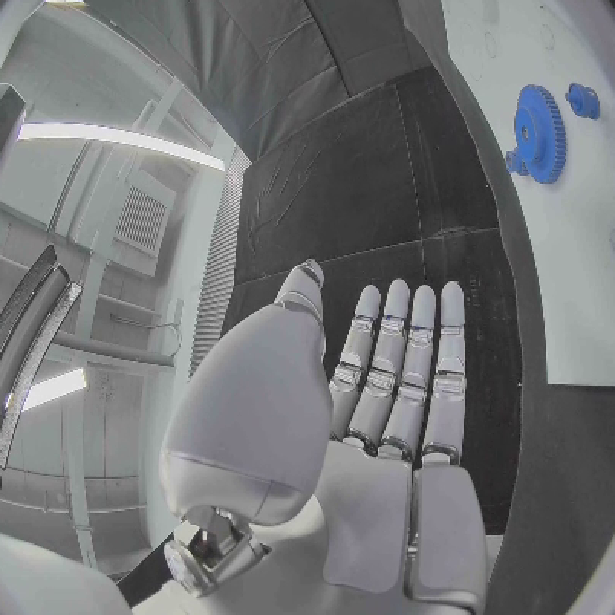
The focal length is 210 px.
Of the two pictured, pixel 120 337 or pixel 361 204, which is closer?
pixel 361 204

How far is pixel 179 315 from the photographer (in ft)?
5.052

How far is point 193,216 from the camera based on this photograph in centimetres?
202.0

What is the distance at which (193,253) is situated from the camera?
68.18 inches

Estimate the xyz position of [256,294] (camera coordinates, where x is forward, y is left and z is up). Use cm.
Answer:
(103.3, 25.6, 5.3)

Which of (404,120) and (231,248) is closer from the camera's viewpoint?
(404,120)

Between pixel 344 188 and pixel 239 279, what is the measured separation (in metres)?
0.682

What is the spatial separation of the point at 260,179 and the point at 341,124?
21.99 inches

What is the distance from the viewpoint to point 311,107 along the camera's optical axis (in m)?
0.988

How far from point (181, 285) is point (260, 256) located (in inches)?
44.27

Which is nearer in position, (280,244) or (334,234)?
(334,234)

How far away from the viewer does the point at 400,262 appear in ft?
2.234

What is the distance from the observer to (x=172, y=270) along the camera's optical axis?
1.980 m

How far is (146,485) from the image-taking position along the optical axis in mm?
1400

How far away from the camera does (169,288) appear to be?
6.270 ft

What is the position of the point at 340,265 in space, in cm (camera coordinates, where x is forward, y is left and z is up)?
(80.5, -12.7, 13.1)

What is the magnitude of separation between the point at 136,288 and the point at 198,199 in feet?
3.444
